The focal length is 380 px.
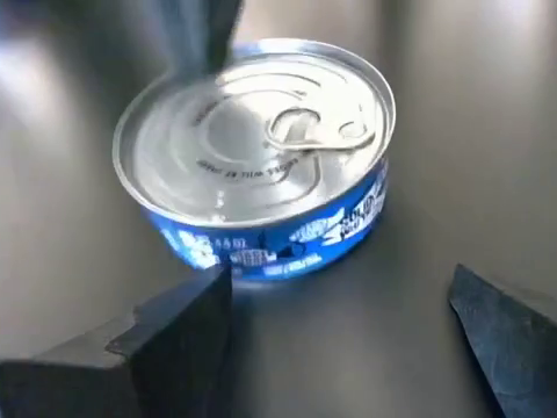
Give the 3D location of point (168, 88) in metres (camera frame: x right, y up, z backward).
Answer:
(-0.034, 0.038, -0.123)

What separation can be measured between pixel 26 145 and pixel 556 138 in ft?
0.710

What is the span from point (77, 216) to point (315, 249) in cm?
9.1

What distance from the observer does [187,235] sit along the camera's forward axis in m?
0.100

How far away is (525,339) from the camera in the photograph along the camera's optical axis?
7.1cm

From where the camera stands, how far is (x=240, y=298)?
0.380 feet

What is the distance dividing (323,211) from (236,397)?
0.054 m

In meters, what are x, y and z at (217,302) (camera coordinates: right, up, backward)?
(-0.015, -0.023, -0.093)

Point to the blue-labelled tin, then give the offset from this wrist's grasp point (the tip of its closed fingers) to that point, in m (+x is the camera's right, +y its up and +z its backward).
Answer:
(251, 163), offset (-0.027, 0.032, 0.006)

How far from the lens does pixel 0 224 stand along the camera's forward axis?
145 millimetres

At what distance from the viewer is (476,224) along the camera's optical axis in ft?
0.384

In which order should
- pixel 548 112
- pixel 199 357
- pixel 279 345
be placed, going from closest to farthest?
pixel 199 357
pixel 279 345
pixel 548 112

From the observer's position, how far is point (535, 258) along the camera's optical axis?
0.352 ft

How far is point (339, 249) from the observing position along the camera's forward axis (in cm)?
10.9

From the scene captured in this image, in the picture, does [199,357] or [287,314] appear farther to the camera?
[287,314]

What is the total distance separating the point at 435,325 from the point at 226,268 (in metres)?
0.060

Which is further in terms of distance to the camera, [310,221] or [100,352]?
[310,221]

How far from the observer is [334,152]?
0.099m
